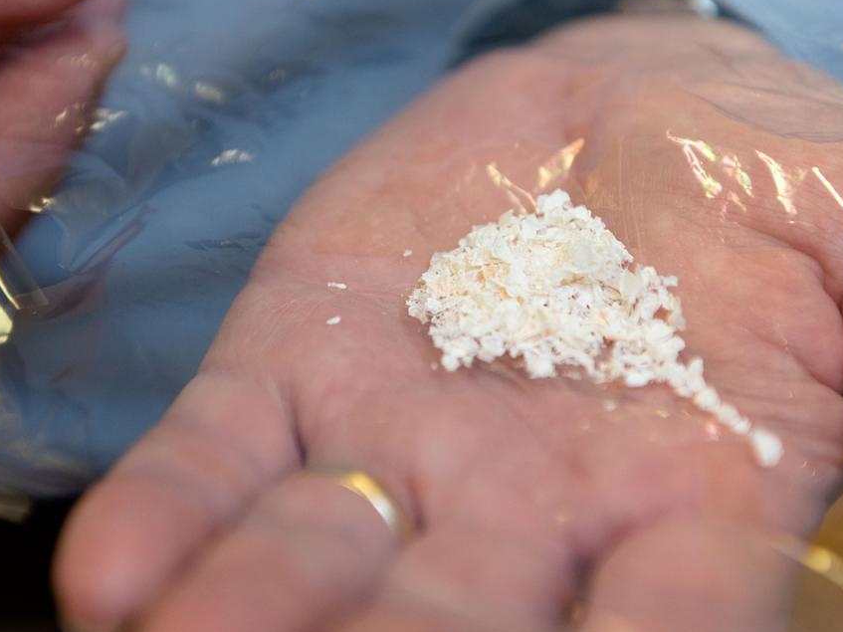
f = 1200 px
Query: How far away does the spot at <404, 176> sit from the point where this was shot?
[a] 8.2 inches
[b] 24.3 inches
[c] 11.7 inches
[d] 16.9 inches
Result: a
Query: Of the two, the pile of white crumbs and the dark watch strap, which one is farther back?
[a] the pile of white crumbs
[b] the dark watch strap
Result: b
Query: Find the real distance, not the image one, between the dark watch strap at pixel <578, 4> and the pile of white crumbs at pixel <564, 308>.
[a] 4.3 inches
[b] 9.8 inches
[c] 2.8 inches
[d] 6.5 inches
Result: a
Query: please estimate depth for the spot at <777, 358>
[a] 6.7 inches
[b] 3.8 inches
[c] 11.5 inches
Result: a
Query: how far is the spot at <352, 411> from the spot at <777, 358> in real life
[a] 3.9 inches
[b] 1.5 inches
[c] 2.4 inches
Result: c
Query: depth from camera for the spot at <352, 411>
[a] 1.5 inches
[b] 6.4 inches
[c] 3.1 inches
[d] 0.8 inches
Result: b
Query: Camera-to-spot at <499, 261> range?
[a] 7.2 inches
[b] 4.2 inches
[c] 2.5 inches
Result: a
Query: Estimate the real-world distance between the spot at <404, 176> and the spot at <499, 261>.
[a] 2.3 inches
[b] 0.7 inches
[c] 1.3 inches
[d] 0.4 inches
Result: c
